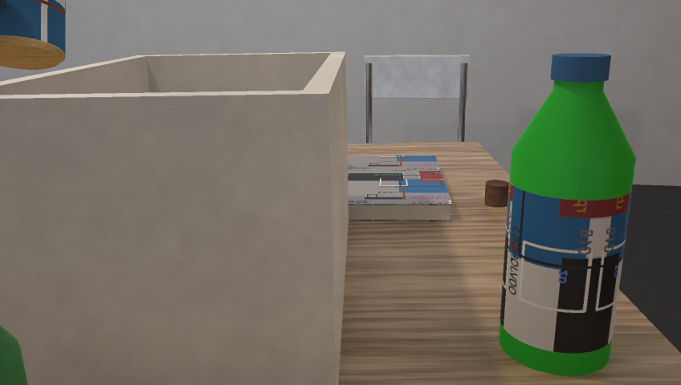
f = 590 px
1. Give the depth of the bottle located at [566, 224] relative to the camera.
0.316m
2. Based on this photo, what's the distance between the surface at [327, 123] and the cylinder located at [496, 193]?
0.401m
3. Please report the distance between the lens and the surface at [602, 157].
0.306m
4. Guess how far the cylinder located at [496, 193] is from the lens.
0.631m
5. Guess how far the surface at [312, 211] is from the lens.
0.284m
